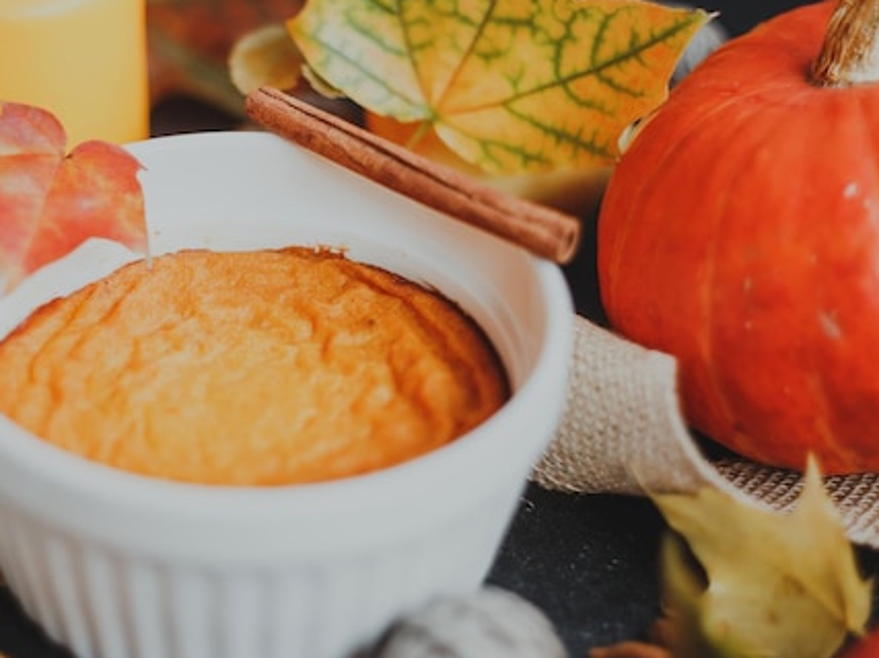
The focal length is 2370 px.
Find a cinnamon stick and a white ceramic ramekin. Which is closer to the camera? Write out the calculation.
Cinnamon stick: at (416, 177), depth: about 37.0 cm
White ceramic ramekin: at (245, 545), depth: about 31.9 cm
Compare the depths: 31.9 < 37.0
Closer: white ceramic ramekin
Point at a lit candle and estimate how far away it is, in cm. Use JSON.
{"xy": [13, 31], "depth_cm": 40.8}
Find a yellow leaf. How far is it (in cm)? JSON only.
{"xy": [775, 572], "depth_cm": 35.0}
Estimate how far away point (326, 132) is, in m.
0.381
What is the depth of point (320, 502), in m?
0.317
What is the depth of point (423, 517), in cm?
32.4
